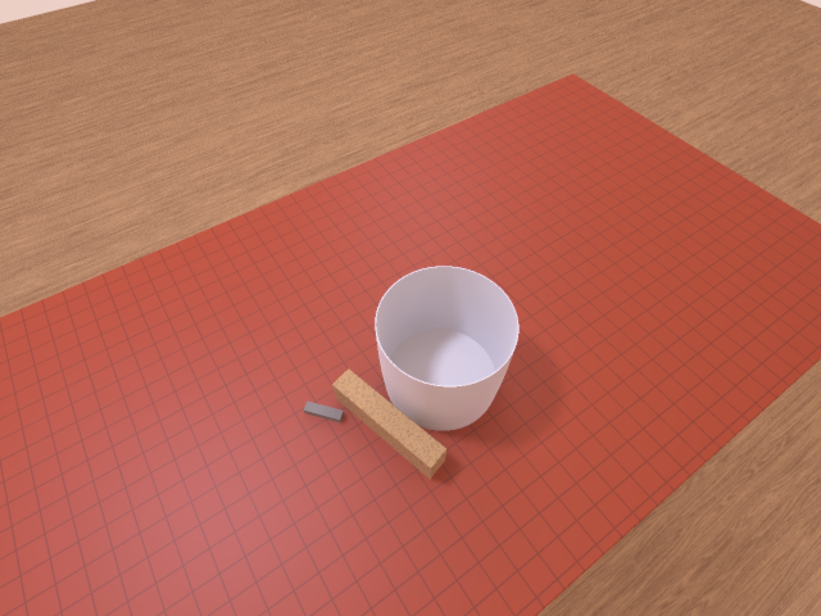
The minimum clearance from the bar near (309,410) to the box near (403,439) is 1 centimetre.
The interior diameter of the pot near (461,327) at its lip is 19 centimetres.
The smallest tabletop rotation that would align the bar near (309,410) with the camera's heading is 74°.
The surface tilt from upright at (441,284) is 1°.
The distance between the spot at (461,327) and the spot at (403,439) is 23 centimetres.
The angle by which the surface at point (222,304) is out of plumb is 90°.
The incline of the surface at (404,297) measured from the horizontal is 89°.
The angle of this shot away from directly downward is 35°.
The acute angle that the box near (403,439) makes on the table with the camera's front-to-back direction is 49°.
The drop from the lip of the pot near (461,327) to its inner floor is 16 centimetres.
